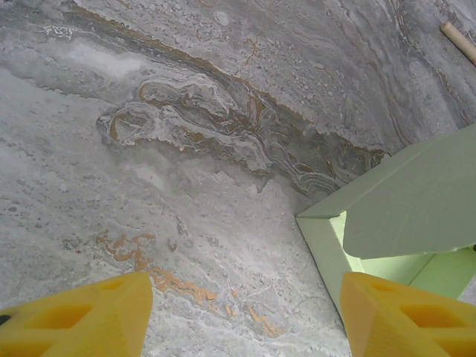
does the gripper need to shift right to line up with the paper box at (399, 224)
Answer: Yes
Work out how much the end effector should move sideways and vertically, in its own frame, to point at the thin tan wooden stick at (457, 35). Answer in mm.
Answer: Shift 244 mm right and 78 mm up.
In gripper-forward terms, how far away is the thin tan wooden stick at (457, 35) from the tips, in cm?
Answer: About 30.6 cm along the axis.
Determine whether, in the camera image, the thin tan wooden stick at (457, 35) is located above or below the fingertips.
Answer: The thin tan wooden stick at (457, 35) appears above the fingertips in the camera image.
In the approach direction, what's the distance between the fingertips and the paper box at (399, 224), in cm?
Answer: Estimated 4.8 cm.
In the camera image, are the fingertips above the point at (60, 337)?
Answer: Yes.
